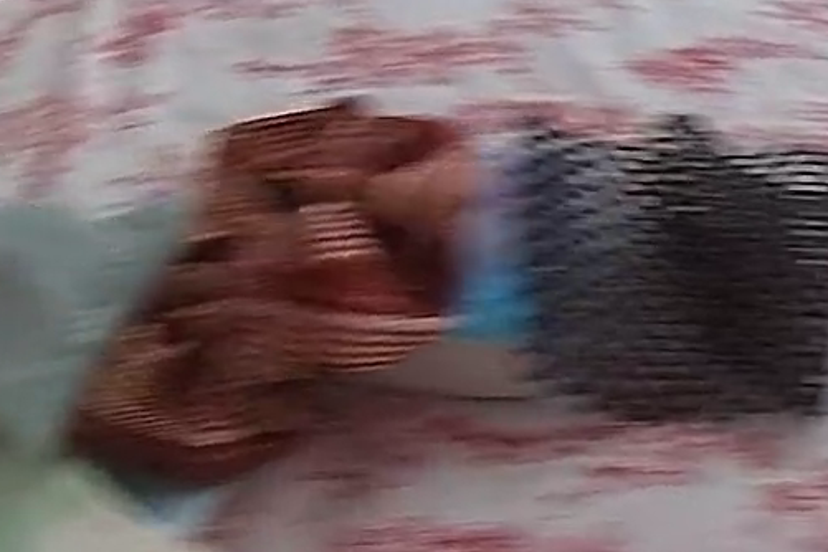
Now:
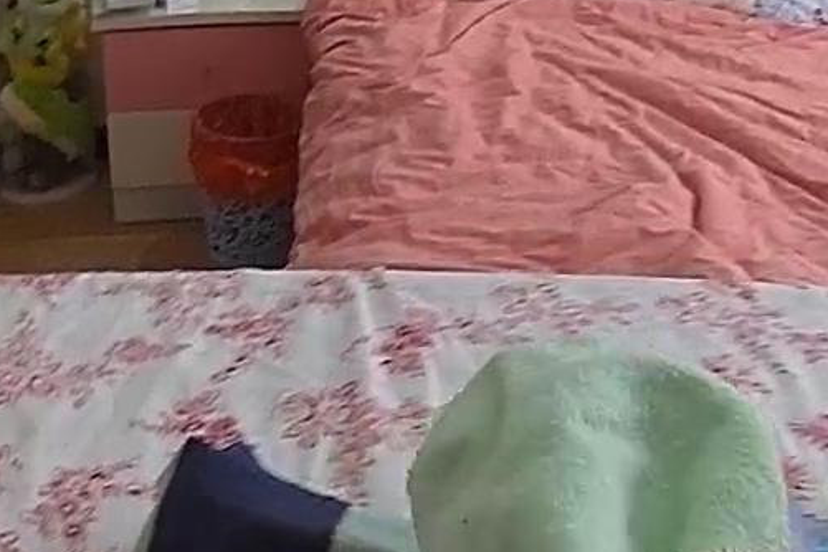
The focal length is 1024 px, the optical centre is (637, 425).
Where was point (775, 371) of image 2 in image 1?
[613, 7]
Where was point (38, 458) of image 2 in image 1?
out of view
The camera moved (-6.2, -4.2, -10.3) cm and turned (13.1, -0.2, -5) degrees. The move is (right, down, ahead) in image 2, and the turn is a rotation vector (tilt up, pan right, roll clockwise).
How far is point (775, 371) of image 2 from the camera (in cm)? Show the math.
In image 1: (613, 7)
Lens distortion: too large to triangulate
Estimated depth ≈ 47.1 cm
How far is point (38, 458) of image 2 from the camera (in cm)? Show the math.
In image 1: out of view, so can't triangulate
Estimated depth ≈ 34.1 cm
